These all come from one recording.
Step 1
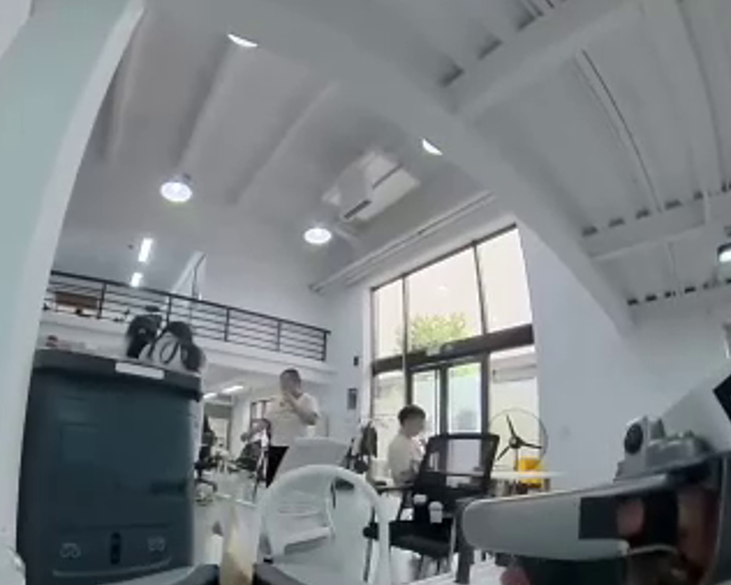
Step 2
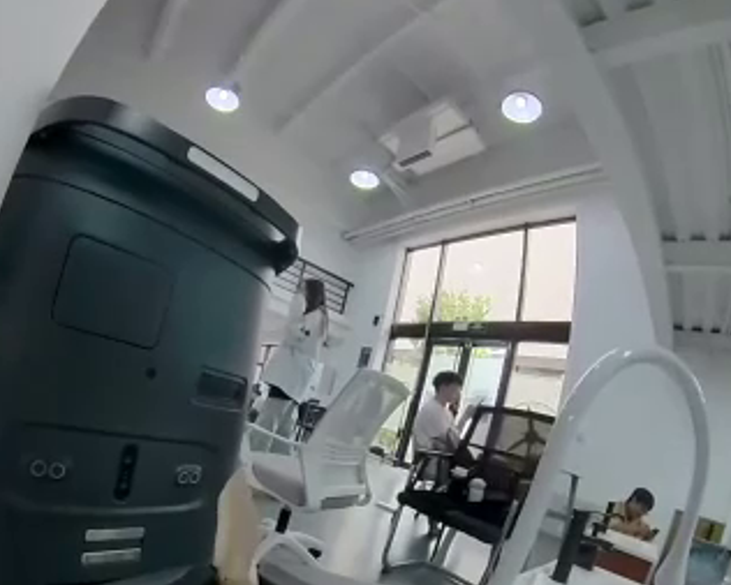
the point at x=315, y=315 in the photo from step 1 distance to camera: 7.7 metres.
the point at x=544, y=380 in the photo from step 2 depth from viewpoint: 5.0 metres.
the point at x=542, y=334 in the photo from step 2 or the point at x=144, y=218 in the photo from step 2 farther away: The point at x=542, y=334 in the photo from step 2.
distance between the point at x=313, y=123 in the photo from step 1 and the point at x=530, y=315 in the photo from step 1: 4.2 metres.
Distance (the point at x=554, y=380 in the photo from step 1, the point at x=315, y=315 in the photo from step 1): 4.8 metres.
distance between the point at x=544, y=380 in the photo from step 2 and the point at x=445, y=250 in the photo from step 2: 3.1 metres.
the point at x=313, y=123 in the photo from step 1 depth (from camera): 5.3 metres.
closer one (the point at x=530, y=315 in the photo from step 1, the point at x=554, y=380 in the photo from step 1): The point at x=554, y=380 in the photo from step 1.
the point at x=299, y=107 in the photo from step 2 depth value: 5.8 metres.
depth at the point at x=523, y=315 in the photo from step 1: 5.5 metres.
